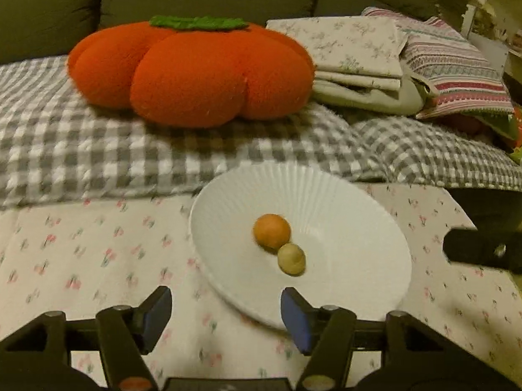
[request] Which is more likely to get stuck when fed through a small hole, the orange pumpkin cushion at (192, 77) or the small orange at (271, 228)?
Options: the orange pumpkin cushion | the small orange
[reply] the orange pumpkin cushion
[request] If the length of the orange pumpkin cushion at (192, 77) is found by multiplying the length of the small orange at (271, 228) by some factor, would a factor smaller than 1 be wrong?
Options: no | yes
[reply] yes
